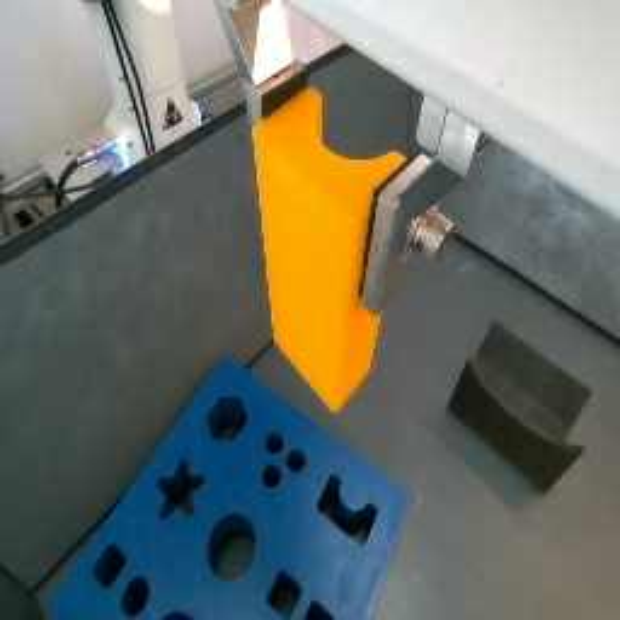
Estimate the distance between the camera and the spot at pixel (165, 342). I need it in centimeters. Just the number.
43.0
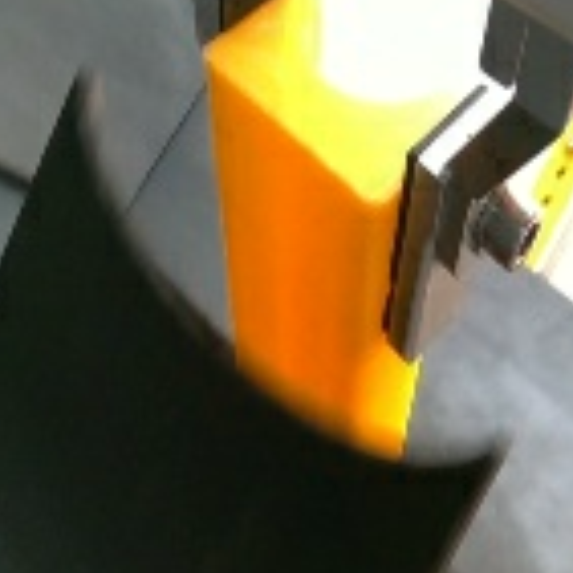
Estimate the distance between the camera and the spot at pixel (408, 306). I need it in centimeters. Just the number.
11.4
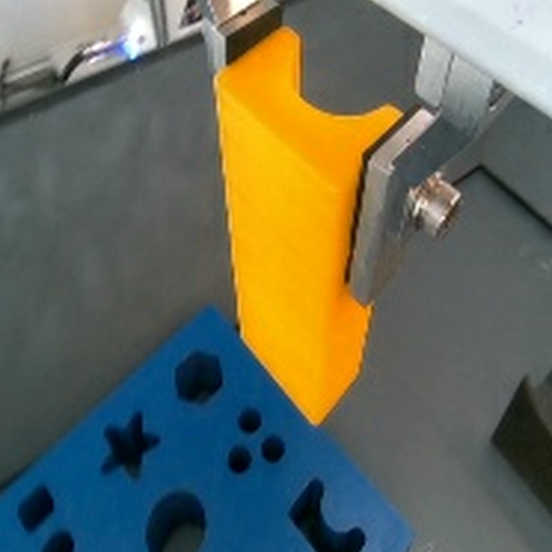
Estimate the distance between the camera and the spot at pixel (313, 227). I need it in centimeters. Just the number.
12.1
